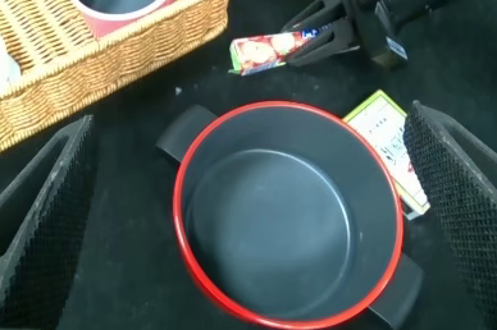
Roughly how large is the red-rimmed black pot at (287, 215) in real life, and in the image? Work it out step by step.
True span ≈ 14.3 cm
Edge pixels: (173, 219), (401, 213)
Span in the image = √((401 - 173)² + (219 - 213)²) = 228 px
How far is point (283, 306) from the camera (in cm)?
29.4
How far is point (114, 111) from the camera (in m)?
0.346
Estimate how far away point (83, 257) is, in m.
0.296
